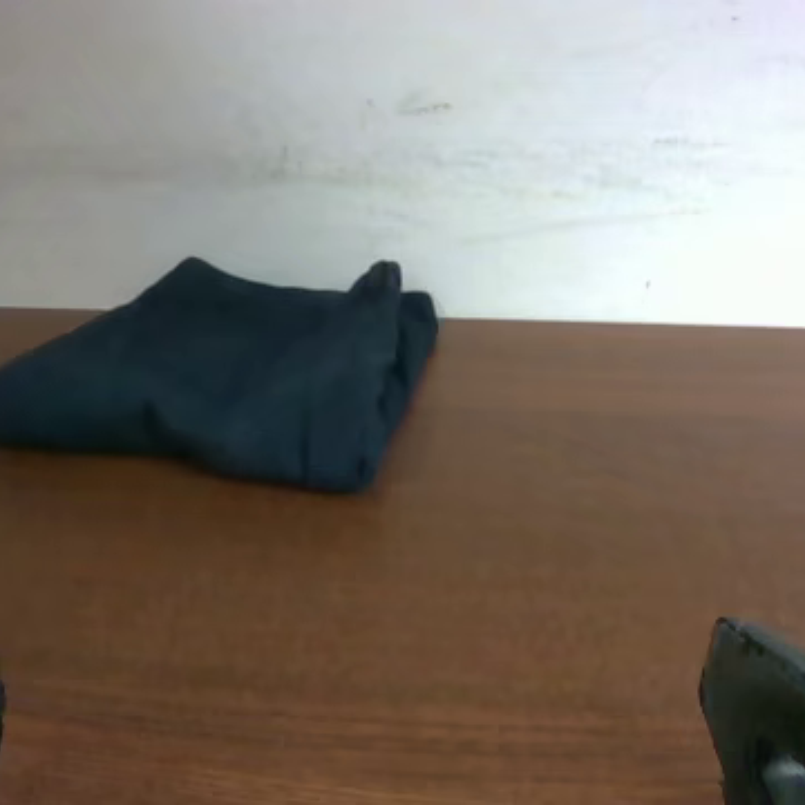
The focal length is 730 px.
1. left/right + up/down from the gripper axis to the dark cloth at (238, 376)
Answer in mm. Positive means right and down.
-78, 121
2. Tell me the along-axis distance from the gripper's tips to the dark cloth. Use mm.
364
